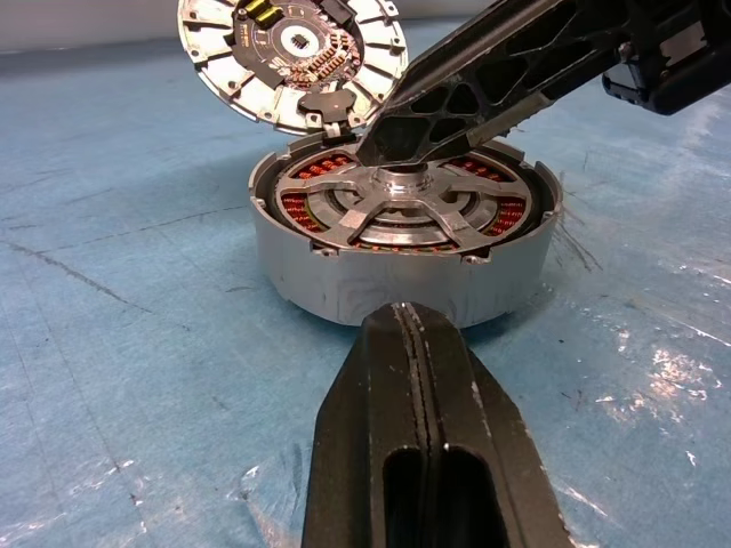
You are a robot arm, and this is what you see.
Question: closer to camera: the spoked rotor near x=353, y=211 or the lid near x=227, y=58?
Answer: The spoked rotor.

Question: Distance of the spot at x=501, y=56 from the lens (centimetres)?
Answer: ~10.9 cm.

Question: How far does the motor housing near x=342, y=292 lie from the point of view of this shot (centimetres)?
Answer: ~11.8 cm.

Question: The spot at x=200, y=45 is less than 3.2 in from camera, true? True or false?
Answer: False.

